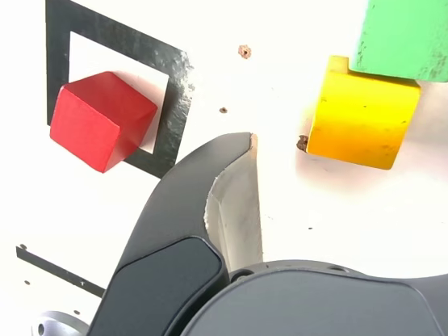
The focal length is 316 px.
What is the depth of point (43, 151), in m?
0.26
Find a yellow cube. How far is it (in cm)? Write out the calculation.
Position in the image: (361, 116)
Opposite edges: (318, 102), (408, 127)
Apparent size = √((408 - 318)² + (127 - 102)²) = 93 px
Actual size ≈ 4.0 cm
Distance from the camera = focal length · actual size / apparent size = 316 · 4.0 / 93 = 13.6 cm
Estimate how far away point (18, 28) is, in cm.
20.8
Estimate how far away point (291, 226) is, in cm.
22.7
